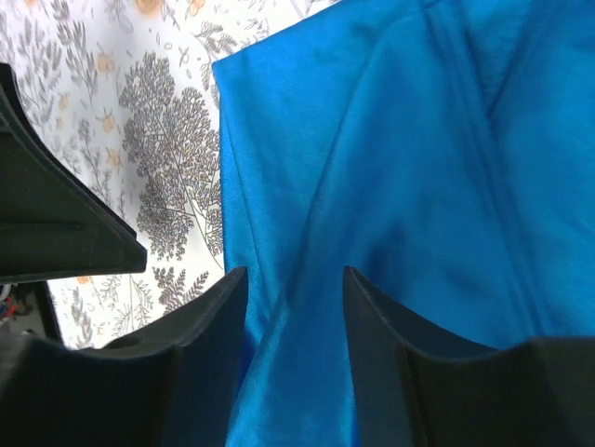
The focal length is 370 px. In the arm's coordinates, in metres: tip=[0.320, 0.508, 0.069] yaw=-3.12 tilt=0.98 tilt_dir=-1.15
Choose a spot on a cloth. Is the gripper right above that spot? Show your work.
Cloth: at (407, 140)
Spot straight below the gripper: (324, 268)
Error right in the image ≈ 0.037 m
Error up in the image ≈ 0.057 m
Image right, in the arm's axes = (cos(yaw), sin(yaw)) = (cos(-3.12), sin(-3.12)) = (-1.000, -0.022)
Image up, in the arm's axes = (-sin(yaw), cos(yaw)) = (0.022, -1.000)
Move = error right × image right + error up × image up = 0.037 × (-1.000, -0.022) + 0.057 × (0.022, -1.000) = (-0.036, -0.058) m
Goal = tip + move = (0.320, 0.508) + (-0.036, -0.058) = (0.284, 0.450) m
Distance to move = √((-0.036)² + (-0.058)²) = 0.068 m
Lined up (within 0.02 m)? 0.068 ≥ 0.02, so no
